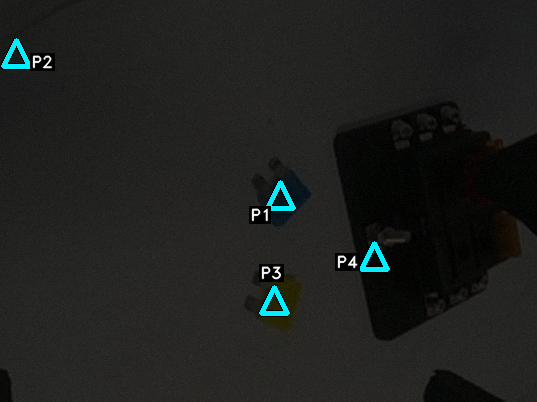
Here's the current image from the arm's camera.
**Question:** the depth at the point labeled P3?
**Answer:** 26.5 cm

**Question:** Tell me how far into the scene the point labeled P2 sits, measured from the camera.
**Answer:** 21.5 cm

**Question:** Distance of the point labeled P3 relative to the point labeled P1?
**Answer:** 3.8 cm

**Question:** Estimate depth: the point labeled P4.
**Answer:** 29.2 cm

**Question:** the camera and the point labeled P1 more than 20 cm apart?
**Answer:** yes

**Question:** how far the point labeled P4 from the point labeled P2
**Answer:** 15.4 cm

